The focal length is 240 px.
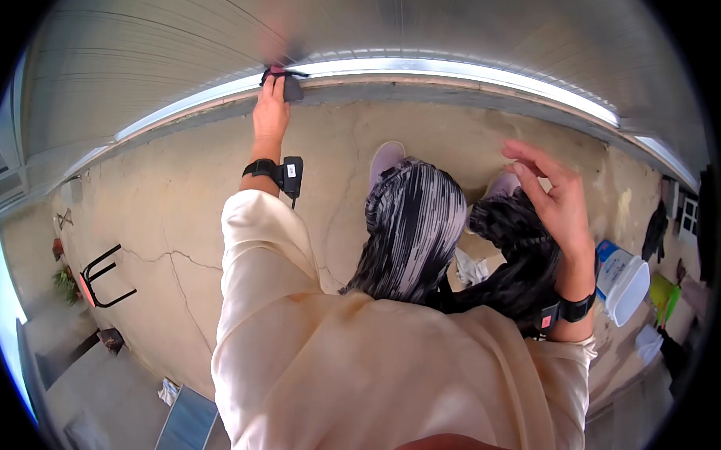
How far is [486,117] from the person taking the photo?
0.588 metres

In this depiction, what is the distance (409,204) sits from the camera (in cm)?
26.6

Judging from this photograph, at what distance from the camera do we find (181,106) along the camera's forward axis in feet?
1.517

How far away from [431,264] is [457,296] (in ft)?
0.698

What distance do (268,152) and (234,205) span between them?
0.134m

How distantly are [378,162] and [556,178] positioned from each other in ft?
1.702

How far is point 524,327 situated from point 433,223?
0.255 meters

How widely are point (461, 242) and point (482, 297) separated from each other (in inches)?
14.00

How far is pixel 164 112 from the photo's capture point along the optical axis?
18.72 inches

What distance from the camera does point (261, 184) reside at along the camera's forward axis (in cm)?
35.6

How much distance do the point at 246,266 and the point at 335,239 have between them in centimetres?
55.2

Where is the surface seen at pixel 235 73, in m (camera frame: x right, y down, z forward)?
(-0.267, -0.330, 0.393)

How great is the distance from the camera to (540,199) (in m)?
0.190

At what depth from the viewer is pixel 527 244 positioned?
345mm

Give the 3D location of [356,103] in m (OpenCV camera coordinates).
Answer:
(-0.008, -0.356, 0.643)

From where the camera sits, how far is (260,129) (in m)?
0.401

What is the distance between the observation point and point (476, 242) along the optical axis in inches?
28.00

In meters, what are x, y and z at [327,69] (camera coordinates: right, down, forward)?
(-0.066, -0.325, 0.423)
